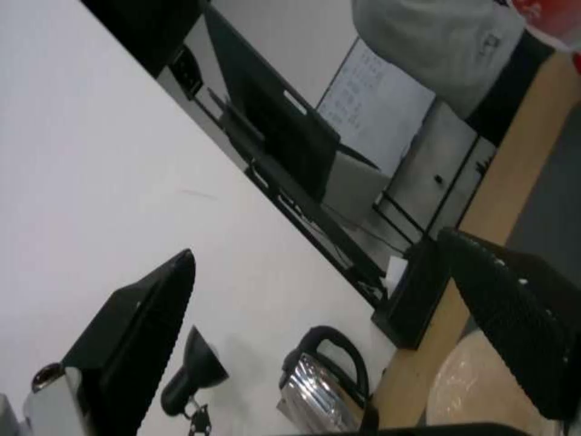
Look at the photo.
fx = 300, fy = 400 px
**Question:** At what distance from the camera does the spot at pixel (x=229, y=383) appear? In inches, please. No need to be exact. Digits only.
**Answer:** 32

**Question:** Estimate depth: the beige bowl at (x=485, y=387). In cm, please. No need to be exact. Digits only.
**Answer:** 37

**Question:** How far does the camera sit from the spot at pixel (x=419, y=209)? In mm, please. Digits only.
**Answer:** 2832

